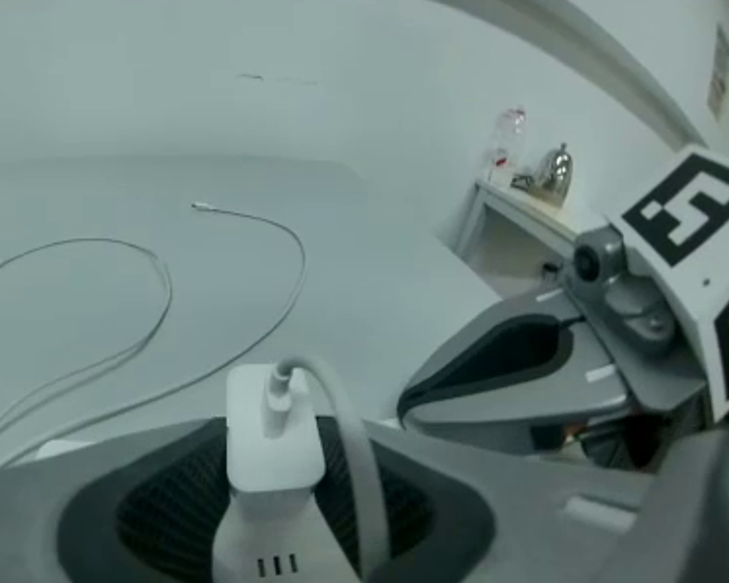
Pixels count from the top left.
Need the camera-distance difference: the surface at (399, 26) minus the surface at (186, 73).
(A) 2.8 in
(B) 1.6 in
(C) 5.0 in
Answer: (C) 5.0 in
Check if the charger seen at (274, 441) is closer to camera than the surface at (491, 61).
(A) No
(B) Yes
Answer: (B) Yes
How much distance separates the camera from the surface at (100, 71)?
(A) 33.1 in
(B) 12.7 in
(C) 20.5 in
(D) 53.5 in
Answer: (C) 20.5 in
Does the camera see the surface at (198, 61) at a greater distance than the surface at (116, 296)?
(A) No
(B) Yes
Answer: (B) Yes
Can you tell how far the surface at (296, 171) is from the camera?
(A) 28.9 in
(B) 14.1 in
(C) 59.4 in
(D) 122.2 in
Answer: (A) 28.9 in
